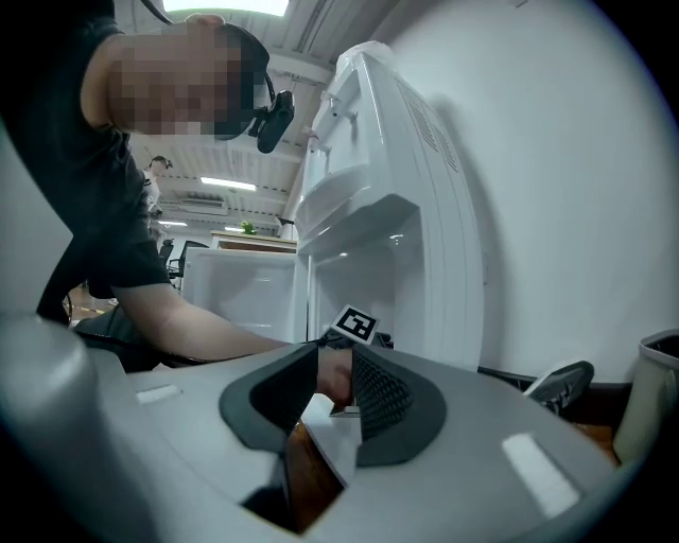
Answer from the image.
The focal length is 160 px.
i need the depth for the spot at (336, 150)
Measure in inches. 11.8 inches
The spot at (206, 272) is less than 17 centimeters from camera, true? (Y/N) N
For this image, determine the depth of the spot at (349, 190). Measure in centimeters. 17.4 centimeters
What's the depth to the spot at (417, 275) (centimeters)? 14.6 centimeters
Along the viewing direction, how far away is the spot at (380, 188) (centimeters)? 14.1 centimeters
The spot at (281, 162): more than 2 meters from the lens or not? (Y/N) Y
